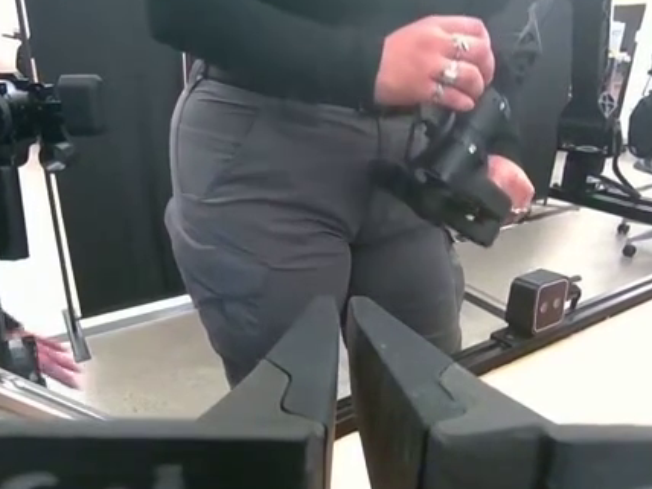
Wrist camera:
* **the surface at column 389, row 360 distance from lens:** 7.7 cm
* **camera depth of the surface at column 98, row 15:** 127.4 cm
* **the surface at column 331, row 384 camera distance:** 7.0 cm
* **camera-to-surface at column 306, row 378 distance:** 6.9 cm
* **viewer distance to the surface at column 466, row 390:** 6.7 cm
* **viewer distance to the surface at column 360, row 476:** 29.8 cm
